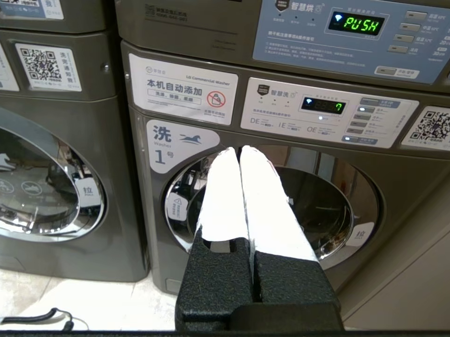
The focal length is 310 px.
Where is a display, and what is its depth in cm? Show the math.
Pixel: (359, 24)
Edge pixels: (330, 20), (381, 27)
Size in the image = √((381 − 330)² + (27 − 20)²) = 51 px
True size ≈ 6.9 cm
Distance from the camera = focal length × true size / size in the image = 310 × 6.9 / 51 = 41.9 cm
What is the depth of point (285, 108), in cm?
51.6
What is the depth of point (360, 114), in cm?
50.8
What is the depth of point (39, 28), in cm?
49.5
